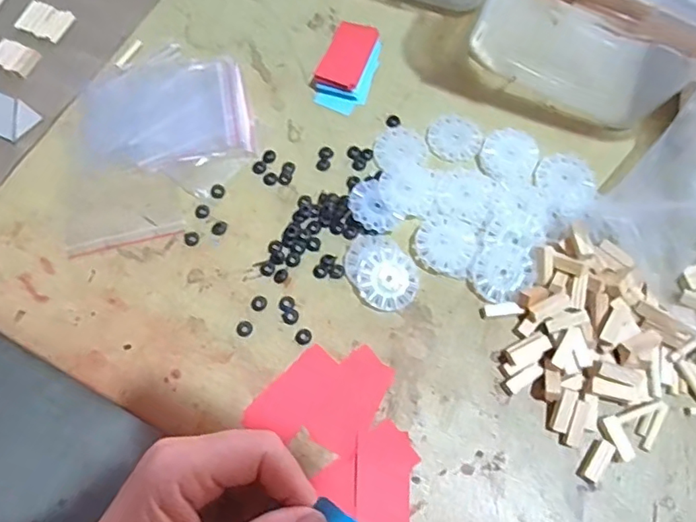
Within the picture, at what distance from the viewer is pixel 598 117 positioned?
1.325ft

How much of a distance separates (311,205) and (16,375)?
101.6 centimetres

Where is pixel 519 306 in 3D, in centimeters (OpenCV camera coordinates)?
(10.9, 2.9, 33.2)

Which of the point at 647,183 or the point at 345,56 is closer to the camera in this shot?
the point at 647,183

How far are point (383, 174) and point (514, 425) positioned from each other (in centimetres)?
18.4

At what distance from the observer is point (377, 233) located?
0.353 m

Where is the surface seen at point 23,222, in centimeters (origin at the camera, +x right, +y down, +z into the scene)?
(-22.6, -2.7, 36.5)

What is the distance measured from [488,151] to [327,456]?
236 mm

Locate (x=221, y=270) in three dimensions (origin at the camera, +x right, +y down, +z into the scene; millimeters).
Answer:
(-85, 6, 350)

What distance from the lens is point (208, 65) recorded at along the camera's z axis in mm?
416

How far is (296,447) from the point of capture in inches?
11.95

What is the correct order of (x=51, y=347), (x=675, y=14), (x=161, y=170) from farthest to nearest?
(x=161, y=170), (x=51, y=347), (x=675, y=14)

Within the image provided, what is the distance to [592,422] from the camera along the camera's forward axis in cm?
30.3

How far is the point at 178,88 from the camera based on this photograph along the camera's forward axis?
1.340ft

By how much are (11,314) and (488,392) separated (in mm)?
305

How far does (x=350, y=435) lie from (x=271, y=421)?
0.158 ft

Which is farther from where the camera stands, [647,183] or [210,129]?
[210,129]

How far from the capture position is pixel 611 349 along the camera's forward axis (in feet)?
1.033

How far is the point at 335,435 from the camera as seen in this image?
30.7 centimetres

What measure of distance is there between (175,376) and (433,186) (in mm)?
212

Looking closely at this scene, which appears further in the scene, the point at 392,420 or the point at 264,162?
the point at 264,162

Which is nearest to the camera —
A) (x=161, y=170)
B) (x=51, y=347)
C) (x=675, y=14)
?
(x=675, y=14)

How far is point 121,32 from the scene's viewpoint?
437 millimetres
